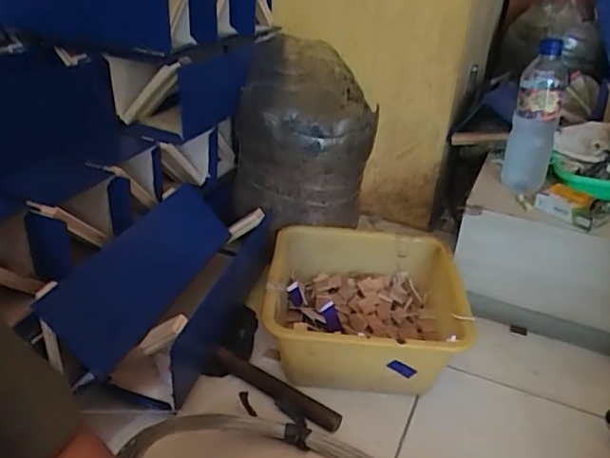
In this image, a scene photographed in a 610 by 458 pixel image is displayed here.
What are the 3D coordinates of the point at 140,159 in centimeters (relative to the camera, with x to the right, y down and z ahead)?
(-24.8, -10.5, 82.7)

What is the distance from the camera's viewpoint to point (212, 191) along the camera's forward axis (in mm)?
979

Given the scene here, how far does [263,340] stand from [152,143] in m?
0.343

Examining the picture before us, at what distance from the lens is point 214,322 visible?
30.74 inches

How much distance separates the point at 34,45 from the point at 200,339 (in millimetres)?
515

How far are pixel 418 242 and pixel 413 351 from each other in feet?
0.813

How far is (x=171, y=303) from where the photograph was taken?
0.732 meters

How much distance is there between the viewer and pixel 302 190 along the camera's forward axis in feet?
2.845

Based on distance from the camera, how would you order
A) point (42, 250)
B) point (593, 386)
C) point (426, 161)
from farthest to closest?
1. point (426, 161)
2. point (593, 386)
3. point (42, 250)

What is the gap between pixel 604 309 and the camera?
31.30 inches

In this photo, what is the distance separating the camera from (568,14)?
1.243 m

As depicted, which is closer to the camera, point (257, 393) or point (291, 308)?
point (257, 393)

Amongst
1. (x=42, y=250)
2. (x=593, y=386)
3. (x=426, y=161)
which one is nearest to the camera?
(x=42, y=250)

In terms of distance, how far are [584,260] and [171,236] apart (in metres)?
0.592

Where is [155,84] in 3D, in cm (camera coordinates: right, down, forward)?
(-22.4, -21.7, 82.3)

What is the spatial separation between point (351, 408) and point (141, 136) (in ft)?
1.680

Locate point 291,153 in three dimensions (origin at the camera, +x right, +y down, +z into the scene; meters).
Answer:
(-0.021, -0.114, 0.825)

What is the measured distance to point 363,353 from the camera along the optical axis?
2.223 feet

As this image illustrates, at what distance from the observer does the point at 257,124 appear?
0.849 metres

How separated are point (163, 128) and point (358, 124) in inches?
11.93

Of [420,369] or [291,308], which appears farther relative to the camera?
[291,308]

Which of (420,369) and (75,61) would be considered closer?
(420,369)

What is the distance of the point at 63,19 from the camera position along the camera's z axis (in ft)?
2.662
